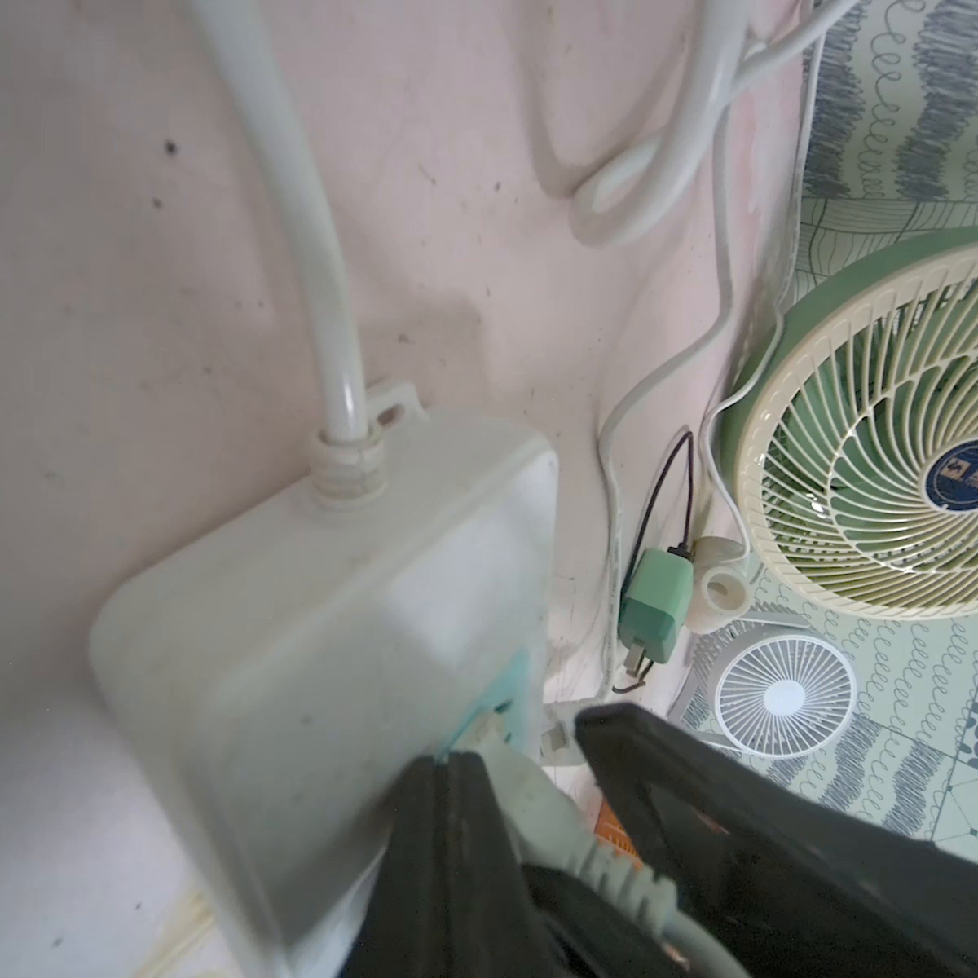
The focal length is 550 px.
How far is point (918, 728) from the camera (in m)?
0.620
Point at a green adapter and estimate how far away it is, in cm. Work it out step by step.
Location: (654, 602)
Edge pixels: (639, 645), (674, 550)
Size in pixels = √((674 - 639)² + (645 - 550)²) = 101 px
True size ≈ 5.1 cm
Distance = focal length · true size / size in pixels = 550 · 5.1 / 101 = 27.8 cm
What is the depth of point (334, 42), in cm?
7.4
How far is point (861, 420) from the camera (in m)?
0.318
